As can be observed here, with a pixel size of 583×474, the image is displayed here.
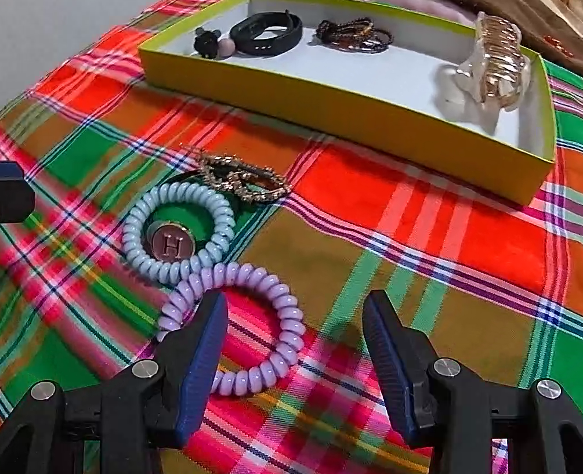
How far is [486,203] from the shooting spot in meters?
0.163

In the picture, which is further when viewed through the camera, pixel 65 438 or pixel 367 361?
pixel 367 361

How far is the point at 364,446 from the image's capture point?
0.107 m

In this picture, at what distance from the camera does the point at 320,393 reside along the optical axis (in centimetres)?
11.9

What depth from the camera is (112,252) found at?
158 millimetres

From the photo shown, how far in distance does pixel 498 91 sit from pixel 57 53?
99.3 cm

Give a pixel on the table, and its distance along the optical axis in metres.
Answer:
[469,256], 0.146 metres

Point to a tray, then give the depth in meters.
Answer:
(353,111), 0.174 meters

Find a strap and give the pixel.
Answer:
(267, 31)

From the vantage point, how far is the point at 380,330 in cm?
9.9

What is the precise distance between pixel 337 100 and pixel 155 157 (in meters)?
0.109

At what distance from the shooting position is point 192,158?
19.2 centimetres

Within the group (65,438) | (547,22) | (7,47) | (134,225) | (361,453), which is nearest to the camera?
(65,438)

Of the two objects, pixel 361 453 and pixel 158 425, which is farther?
pixel 361 453

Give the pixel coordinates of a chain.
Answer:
(243, 175)

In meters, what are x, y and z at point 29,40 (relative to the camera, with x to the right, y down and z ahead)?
(-0.670, -0.480, 0.618)

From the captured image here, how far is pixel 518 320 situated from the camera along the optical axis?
0.126 metres

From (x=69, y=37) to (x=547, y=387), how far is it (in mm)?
1058

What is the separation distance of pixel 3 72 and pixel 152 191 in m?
0.899

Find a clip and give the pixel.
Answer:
[495,59]

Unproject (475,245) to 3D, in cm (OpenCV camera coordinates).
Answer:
(8.4, 0.5, 14.9)

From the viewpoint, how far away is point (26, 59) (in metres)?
0.646
